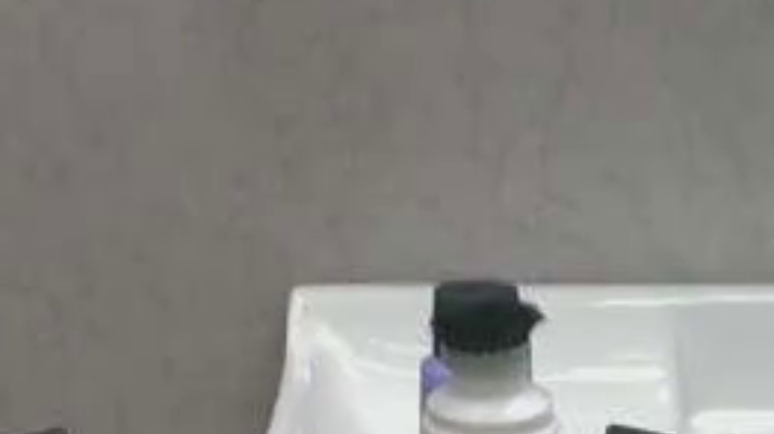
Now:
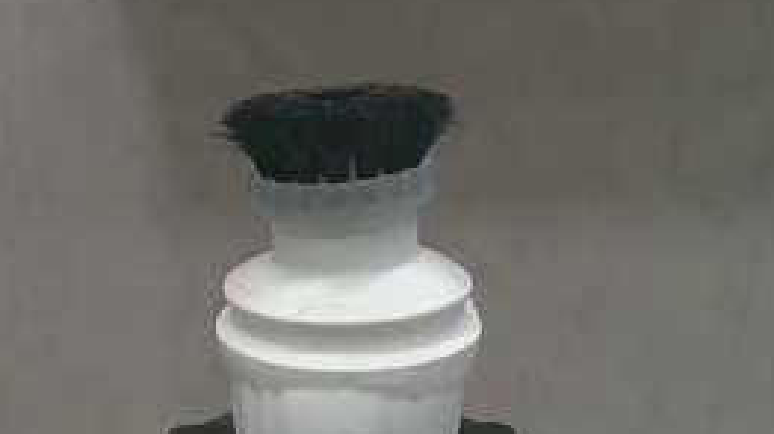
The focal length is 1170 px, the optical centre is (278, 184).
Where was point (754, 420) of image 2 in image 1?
[642, 15]
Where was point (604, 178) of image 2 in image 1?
out of view
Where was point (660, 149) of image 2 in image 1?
out of view
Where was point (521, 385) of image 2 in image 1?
out of view
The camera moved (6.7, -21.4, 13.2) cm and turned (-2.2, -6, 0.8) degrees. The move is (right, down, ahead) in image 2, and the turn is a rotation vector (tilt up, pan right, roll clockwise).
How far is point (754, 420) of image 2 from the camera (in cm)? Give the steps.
In image 1: (642, 15)
Lens distortion: small
Corrected for the turn = (642, 15) rotated by (2.2, 6, -0.8) degrees = (782, -45)
Shift in y = -45 − 420 = -465 px
Pixels from centre = -45 − 184 = -229 px
Depth = (focal length × move down − pixels from centre × move ahead) / shift = (1170 × (-21.4) − (-229) × 13.2) / (-465) = (-25038 − (-3022.8)) / (-465) = -22015.2 / (-465) = 47.3 cm
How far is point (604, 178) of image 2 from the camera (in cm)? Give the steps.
In image 1: out of view, so can't triangulate
Depth ≈ 46.8 cm
